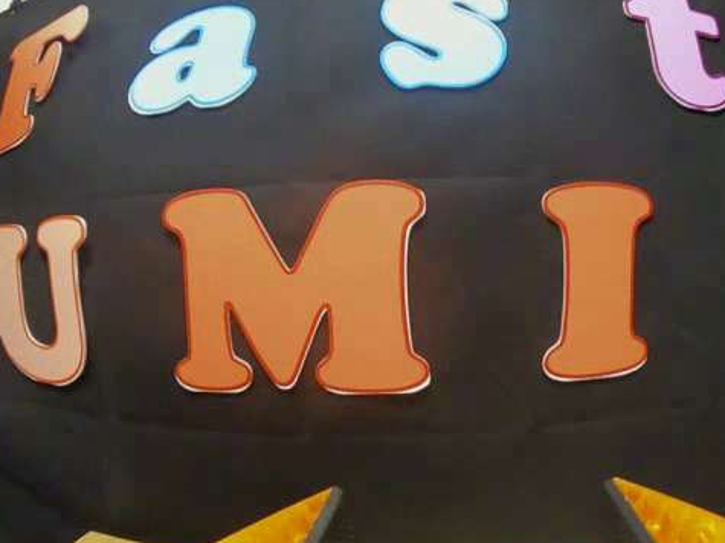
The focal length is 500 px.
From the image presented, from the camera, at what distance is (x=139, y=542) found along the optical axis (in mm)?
745

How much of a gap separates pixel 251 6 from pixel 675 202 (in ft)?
2.560

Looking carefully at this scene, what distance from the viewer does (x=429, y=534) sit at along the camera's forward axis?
678mm

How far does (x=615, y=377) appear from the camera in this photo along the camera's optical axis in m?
0.635

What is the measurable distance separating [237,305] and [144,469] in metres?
0.386

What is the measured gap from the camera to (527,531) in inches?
25.97

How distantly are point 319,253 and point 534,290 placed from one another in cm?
30.5

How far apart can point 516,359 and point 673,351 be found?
25.2 centimetres

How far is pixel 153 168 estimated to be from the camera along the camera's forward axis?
0.707 m

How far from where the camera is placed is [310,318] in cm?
67.8

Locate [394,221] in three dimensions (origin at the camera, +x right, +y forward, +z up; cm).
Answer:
(4.3, 66.3, 7.7)

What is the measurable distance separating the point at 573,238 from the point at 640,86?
30.8cm

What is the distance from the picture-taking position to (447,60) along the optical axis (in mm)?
657

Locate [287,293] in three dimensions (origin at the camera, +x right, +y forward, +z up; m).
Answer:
(-0.106, 0.681, -0.034)

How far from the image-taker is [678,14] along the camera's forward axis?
1.957ft

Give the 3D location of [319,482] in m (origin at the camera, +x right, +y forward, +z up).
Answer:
(-0.078, 0.688, -0.365)

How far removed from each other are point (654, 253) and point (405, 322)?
383mm

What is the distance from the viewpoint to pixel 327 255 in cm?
67.4
